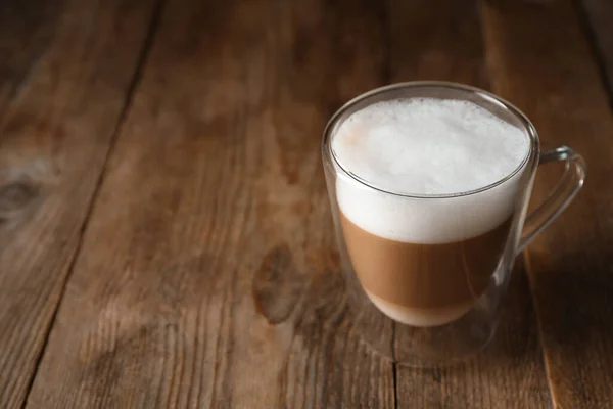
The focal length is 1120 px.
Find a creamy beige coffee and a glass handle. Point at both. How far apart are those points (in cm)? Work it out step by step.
Creamy beige coffee: at (408, 209), depth: about 41.4 cm
Glass handle: at (556, 193), depth: about 47.0 cm
Gap in the image plane: about 6.8 cm
Depth gap = 47.0 - 41.4 = 5.6 cm
Total distance = sqrt(gap in the image plane^2 + depth gap^2) = sqrt(6.8^2 + 5.6^2) = 8.8 cm
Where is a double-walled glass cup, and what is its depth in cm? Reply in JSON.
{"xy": [459, 252], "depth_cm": 43.0}
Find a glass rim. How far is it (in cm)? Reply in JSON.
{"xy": [432, 85], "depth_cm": 46.7}
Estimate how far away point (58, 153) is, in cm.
58.7
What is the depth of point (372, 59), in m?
0.656
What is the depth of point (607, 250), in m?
0.501
